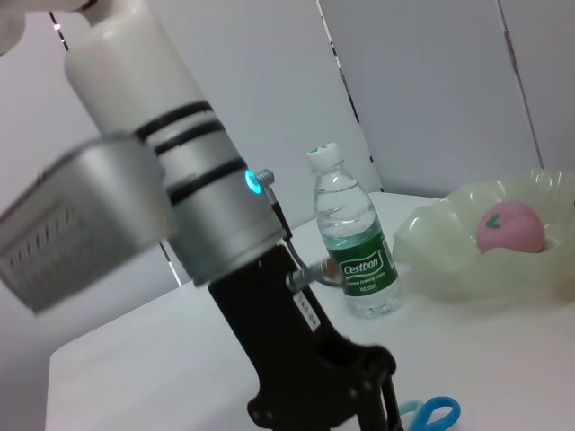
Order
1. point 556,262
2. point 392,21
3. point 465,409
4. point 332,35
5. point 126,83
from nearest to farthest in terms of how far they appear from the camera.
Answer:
point 126,83 < point 465,409 < point 556,262 < point 392,21 < point 332,35

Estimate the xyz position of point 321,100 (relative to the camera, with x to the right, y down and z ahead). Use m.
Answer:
(0.048, -0.204, 0.950)

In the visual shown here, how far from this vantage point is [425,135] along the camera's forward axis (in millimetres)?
809

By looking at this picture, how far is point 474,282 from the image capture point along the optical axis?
0.496m

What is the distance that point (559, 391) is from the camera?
0.364 m

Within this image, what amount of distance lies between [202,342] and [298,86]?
1.573 feet

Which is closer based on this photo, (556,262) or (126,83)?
(126,83)

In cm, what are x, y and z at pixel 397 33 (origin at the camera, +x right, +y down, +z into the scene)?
(14.4, -25.4, 76.0)

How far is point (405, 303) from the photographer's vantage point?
1.836 feet

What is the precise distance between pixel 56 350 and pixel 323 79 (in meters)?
0.622

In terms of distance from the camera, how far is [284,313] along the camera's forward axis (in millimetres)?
286

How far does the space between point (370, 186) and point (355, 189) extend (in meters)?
0.493

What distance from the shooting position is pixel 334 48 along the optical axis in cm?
93.7

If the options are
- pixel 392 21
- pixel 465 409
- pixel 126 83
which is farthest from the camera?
pixel 392 21

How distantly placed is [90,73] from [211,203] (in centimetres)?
8.9

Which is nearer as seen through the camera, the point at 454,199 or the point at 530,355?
the point at 530,355

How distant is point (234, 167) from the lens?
11.47 inches

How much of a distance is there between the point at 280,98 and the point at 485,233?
47.9 cm

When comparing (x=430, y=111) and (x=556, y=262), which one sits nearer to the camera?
(x=556, y=262)

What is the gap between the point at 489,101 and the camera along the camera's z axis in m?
0.652

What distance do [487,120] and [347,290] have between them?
0.291 metres

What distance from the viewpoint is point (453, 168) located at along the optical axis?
78.1 cm

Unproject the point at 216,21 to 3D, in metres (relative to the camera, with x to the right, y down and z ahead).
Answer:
(-0.121, -0.309, 0.868)
